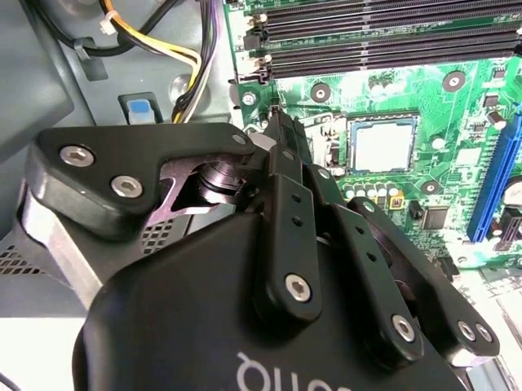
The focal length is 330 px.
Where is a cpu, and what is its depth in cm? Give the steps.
Position in the image: (383, 146)
Opposite edges: (349, 146), (413, 143)
Size in pixels = sqrt((413 - 349)**2 + (146 - 143)**2) = 64 px
True size ~ 3.9 cm
Depth = focal length * true size / size in pixels = 330 * 3.9 / 64 = 20.1 cm
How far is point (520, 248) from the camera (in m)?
0.254
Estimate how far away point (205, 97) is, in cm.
21.1
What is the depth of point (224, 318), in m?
0.062
